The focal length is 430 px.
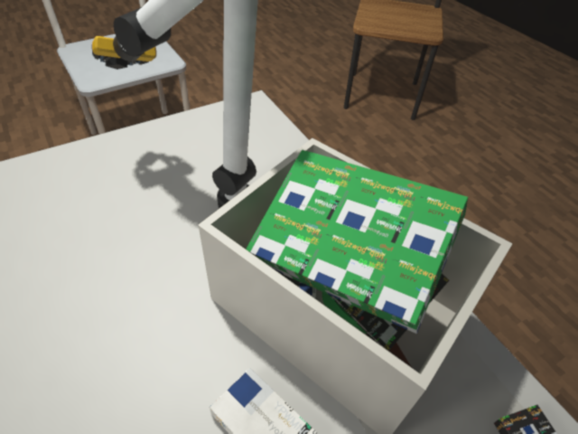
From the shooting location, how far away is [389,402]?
1.967 feet

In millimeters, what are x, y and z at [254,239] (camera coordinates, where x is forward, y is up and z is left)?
(671, -35, 54)

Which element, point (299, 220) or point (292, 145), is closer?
point (299, 220)

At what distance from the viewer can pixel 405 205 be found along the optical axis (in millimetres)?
622

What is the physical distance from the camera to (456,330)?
57.4cm

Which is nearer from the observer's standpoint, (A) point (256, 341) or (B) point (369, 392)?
(B) point (369, 392)

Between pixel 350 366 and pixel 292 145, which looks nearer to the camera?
pixel 350 366

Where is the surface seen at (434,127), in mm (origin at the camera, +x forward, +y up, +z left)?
(2351, 489, -801)

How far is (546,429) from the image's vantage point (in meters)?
0.679

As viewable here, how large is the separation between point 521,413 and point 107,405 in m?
0.673

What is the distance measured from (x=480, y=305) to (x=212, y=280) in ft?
3.975

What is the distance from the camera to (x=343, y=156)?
80.6 centimetres

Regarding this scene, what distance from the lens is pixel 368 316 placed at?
696 millimetres

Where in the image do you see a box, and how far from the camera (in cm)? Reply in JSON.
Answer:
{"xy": [360, 236], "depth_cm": 62.1}

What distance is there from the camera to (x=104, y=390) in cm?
71.6

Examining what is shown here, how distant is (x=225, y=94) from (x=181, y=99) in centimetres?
179.0

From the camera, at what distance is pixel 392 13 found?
2.233m

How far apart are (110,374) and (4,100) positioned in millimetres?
2238
